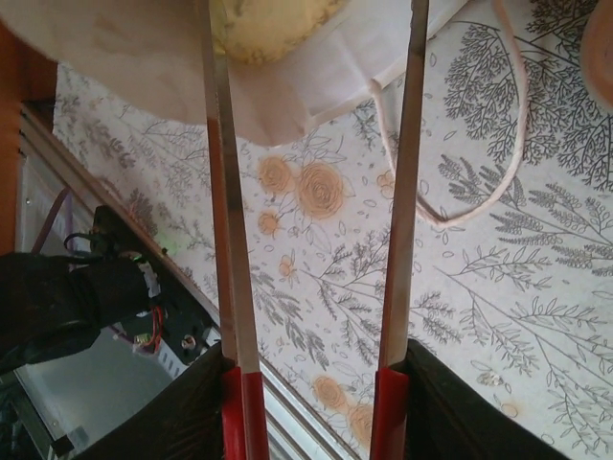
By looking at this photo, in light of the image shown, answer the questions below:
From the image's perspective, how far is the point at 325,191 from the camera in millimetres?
258

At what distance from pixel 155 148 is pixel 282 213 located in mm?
160

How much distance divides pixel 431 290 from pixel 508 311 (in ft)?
0.141

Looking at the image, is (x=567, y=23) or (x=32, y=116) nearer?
(x=567, y=23)

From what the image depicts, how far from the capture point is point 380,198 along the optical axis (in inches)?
9.26

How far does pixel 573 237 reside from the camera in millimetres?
181

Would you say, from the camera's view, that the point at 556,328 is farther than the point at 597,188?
Yes

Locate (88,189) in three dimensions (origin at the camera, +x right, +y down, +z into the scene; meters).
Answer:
(-0.260, -0.052, 0.439)

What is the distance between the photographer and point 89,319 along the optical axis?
317 mm

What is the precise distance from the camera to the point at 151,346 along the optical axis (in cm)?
41.5

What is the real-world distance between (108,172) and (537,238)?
1.358ft

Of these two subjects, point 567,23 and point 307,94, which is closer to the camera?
point 567,23

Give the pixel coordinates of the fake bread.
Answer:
(273, 19)

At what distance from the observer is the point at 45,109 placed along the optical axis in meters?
0.497

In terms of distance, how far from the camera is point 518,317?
0.203 m

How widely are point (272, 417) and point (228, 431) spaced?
11.19 inches

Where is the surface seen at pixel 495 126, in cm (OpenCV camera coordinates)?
(9.7, -5.5, 19.1)

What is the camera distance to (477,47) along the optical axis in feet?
0.616
